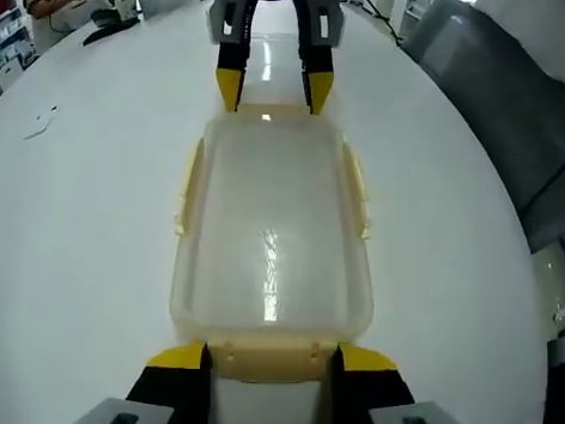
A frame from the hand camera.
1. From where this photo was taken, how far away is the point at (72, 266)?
roughly 126 millimetres
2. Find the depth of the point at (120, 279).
roughly 126 millimetres
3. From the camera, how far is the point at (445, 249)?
roughly 154 millimetres
